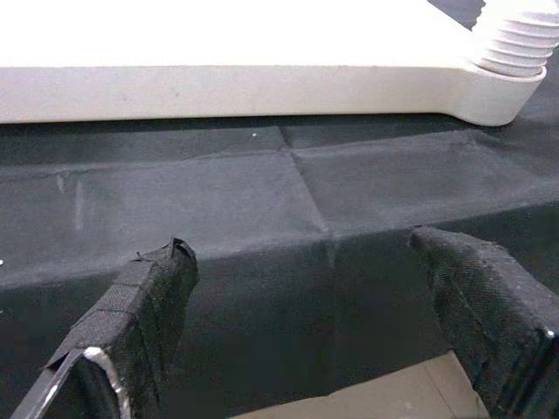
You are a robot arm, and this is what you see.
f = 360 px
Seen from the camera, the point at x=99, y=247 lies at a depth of 16.0cm.
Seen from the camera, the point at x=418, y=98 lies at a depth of 24.5cm.
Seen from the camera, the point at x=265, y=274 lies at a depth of 16.6cm.
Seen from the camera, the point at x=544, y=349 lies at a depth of 6.2cm.
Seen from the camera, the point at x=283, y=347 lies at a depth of 18.7cm.
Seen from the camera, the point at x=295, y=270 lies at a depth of 17.0cm.
